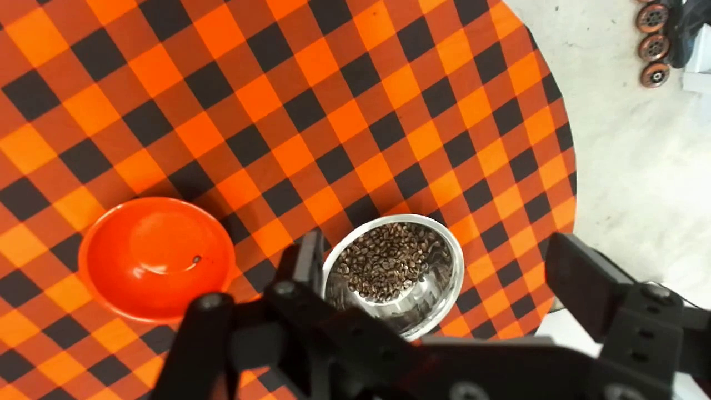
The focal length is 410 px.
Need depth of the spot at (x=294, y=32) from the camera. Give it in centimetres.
45.8

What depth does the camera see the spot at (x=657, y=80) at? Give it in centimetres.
138.5

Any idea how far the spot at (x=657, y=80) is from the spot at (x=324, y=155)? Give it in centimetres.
141.7

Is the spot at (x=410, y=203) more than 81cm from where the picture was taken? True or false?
false

